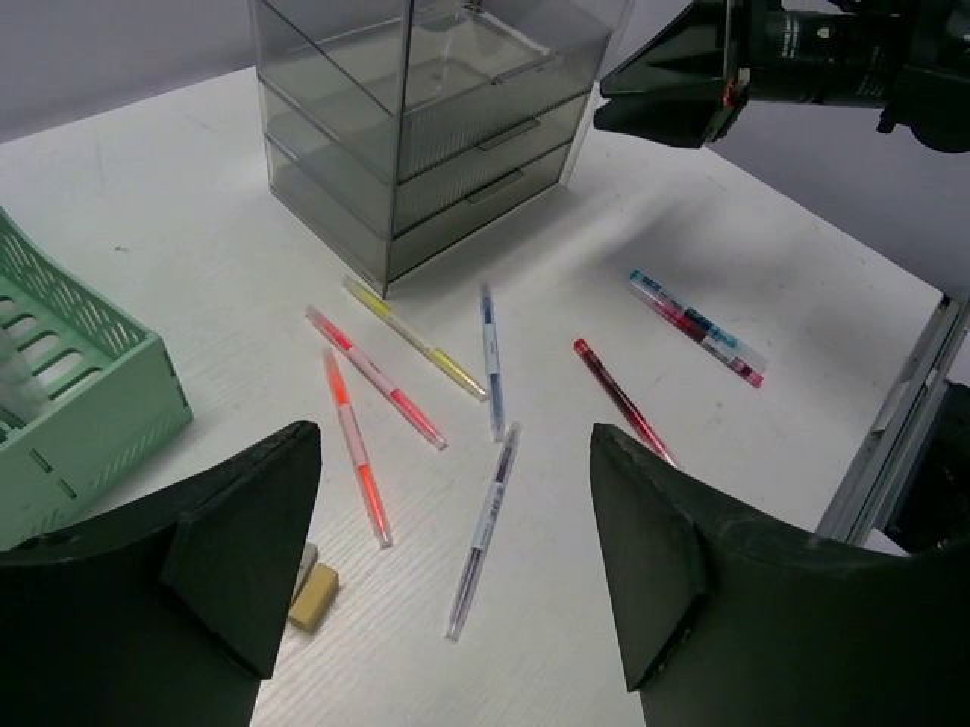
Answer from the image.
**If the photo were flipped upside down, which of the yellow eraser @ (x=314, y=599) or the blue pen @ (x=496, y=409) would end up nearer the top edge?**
The yellow eraser

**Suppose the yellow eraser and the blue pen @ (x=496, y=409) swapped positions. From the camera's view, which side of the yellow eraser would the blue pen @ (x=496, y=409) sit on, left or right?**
Left

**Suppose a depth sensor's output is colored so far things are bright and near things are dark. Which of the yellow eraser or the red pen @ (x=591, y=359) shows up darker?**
The yellow eraser

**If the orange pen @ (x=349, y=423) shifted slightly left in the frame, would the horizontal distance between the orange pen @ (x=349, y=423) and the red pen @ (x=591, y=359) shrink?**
No

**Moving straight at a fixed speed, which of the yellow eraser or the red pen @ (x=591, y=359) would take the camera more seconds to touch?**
The red pen

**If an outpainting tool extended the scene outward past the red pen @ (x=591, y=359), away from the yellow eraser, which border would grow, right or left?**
Right

